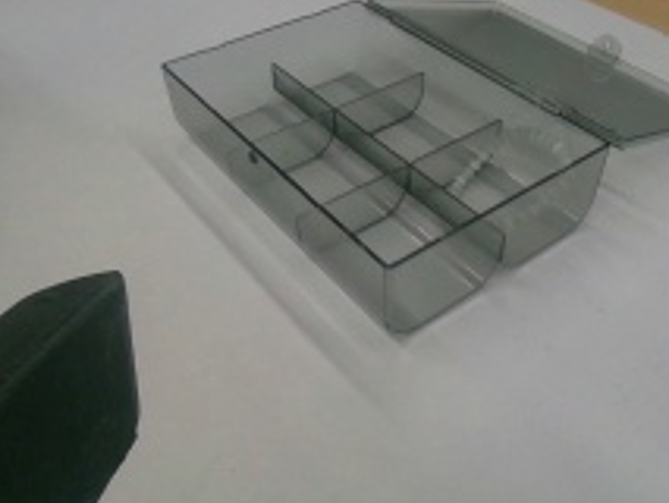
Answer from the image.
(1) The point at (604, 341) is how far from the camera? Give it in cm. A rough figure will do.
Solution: Roughly 26 cm.
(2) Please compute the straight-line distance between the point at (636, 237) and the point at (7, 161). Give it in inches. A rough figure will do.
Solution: Estimated: 13 in.
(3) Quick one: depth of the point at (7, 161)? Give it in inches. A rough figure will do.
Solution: Its depth is about 14 in.
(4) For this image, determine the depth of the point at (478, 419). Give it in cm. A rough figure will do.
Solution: That's 24 cm.
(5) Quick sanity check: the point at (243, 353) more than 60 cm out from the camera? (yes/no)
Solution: No.
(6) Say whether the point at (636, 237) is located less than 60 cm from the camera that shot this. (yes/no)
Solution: Yes.
